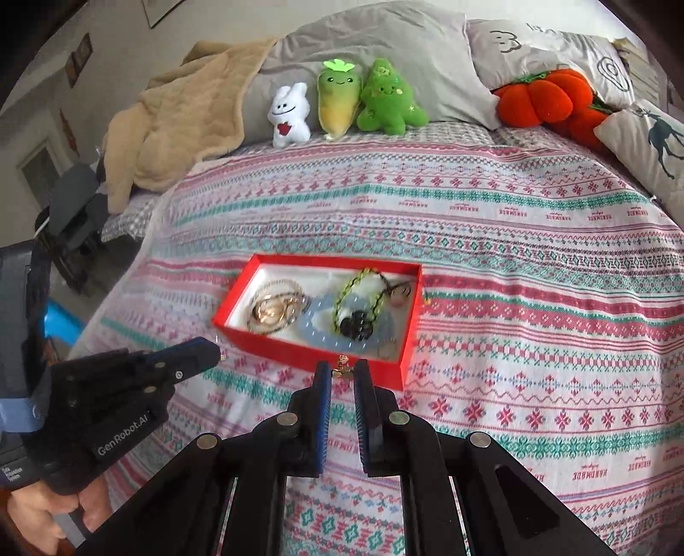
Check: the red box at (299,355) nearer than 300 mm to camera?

yep

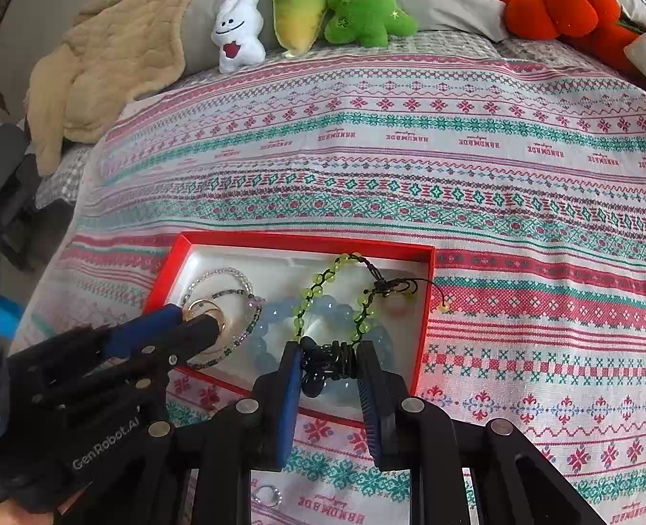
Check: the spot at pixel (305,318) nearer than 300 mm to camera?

yep

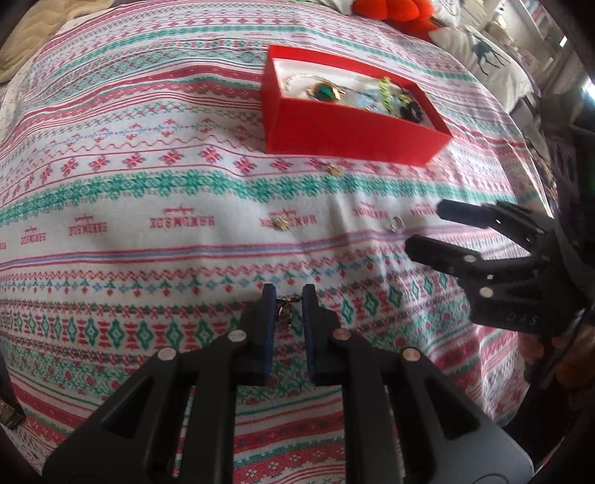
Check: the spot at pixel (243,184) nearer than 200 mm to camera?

yep

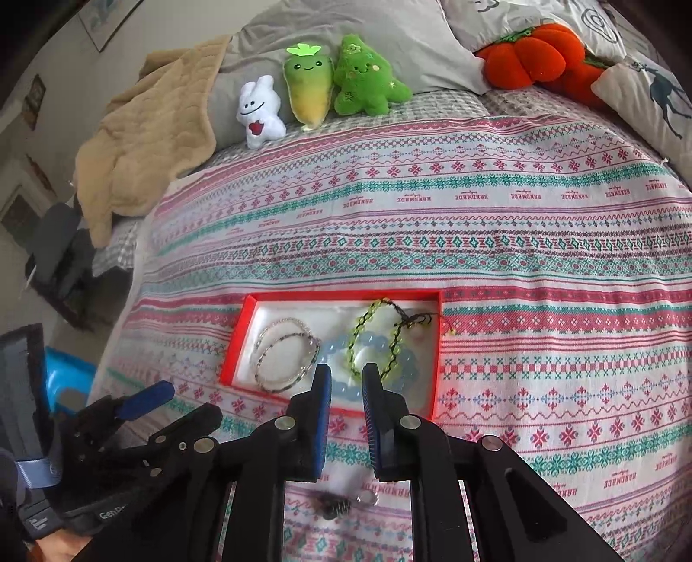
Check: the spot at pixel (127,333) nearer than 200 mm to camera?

nope

